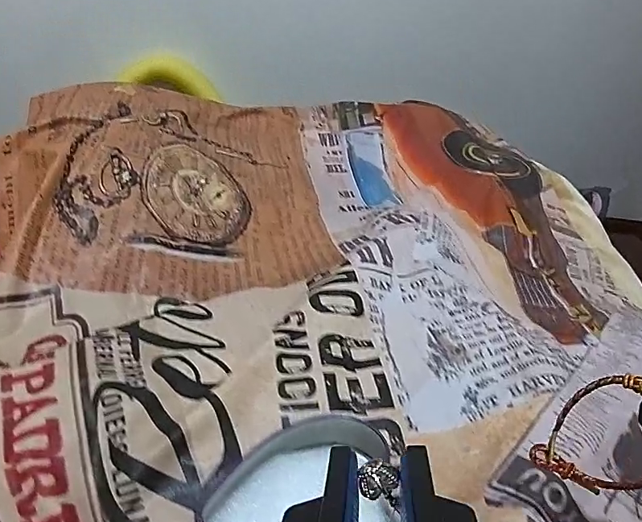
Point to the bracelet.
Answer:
[607,430]

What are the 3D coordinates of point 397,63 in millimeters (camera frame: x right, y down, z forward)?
(210, -592, 1376)

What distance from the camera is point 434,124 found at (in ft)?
2.442

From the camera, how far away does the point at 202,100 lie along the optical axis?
2.221 feet

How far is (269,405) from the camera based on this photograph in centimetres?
28.1

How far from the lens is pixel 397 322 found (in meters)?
0.360

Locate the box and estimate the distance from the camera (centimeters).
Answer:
(261,495), 21.7 centimeters

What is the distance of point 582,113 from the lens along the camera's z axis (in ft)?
5.252

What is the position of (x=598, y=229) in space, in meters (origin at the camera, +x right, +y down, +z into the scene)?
(0.408, -0.060, 0.655)

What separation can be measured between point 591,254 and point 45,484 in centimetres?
63.8

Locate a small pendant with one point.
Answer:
(378, 480)

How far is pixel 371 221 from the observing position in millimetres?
560

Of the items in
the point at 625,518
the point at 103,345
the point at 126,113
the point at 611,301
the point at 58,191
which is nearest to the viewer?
the point at 625,518

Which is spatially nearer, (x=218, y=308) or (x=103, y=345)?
(x=103, y=345)

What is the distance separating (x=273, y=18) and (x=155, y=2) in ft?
1.051

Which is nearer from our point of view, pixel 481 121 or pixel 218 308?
pixel 218 308

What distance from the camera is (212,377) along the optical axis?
301 millimetres

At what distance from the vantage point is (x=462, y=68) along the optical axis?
1.423 meters

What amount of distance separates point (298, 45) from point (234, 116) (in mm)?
711

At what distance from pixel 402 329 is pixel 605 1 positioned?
163.5 cm
